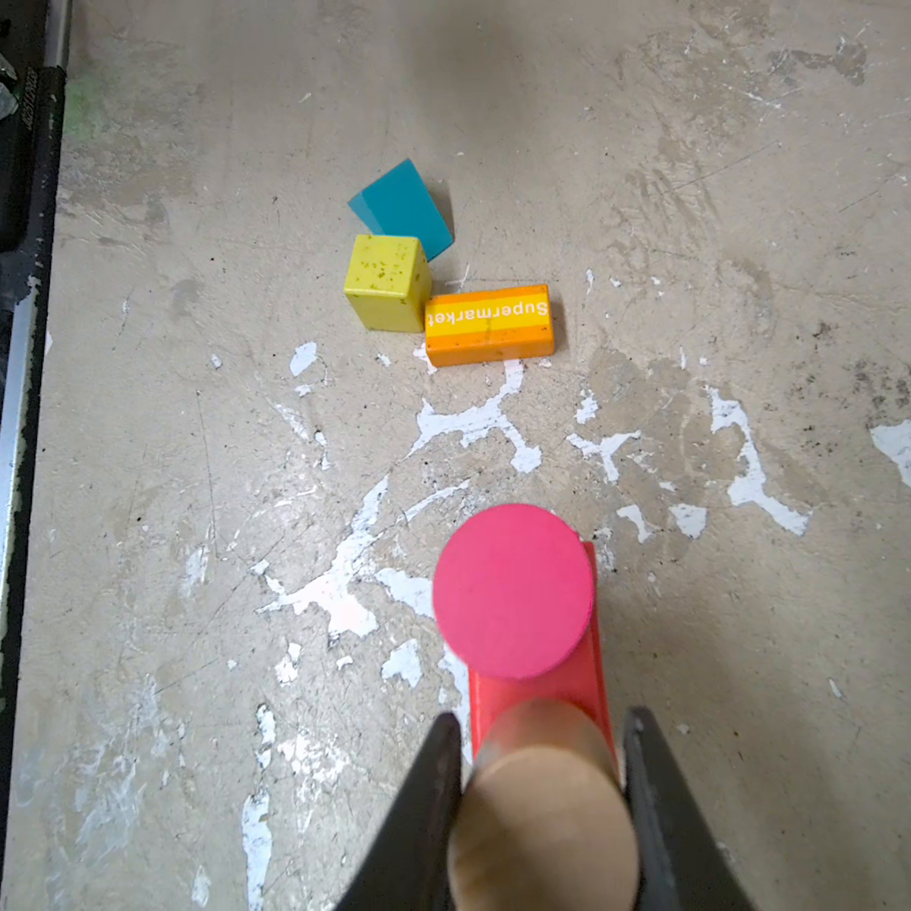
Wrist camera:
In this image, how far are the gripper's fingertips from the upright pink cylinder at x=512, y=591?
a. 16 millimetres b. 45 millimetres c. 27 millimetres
c
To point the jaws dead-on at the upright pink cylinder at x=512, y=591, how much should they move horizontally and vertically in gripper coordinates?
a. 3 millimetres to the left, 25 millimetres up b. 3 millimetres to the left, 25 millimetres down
a
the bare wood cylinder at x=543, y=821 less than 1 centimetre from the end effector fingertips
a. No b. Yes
a
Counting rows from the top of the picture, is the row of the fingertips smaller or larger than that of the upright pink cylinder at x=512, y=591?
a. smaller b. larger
b
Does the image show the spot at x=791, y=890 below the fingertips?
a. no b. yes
b
